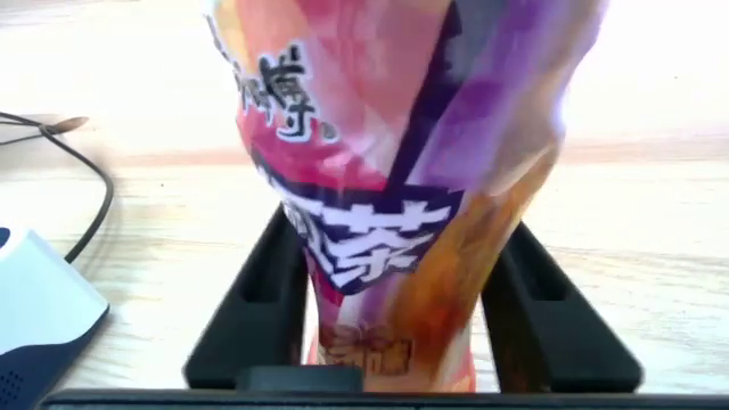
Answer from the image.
Input: Is distance camera to the spot at pixel (78, 133) smaller than 95 centimeters?
Output: Yes
Input: Please tell me the depth of the spot at pixel (276, 308) as seen from the camera. Tell me briefly.
Output: Somewhere near 8 centimeters.
Input: What is the direct line distance between the spot at pixel (705, 267) and the spot at pixel (260, 343)? Answer in a sentence.
Output: They're about 23 centimeters apart.
Input: Who is nearer to the camera, the spot at pixel (260, 343) or the spot at pixel (644, 162)? Answer in a sentence.
Output: The spot at pixel (260, 343) is in front.
Input: Okay, how far behind the spot at pixel (15, 321) does the spot at pixel (705, 267) sit? Tell me briefly.
Output: By about 3 centimeters.
Input: how far apart the spot at pixel (15, 321) and the spot at pixel (644, 162)
Tell me briefly.
Output: Best guess: 37 centimeters.
Input: Camera distance of the spot at pixel (535, 279)? Tell me briefly.
Output: Estimated at 9 centimeters.
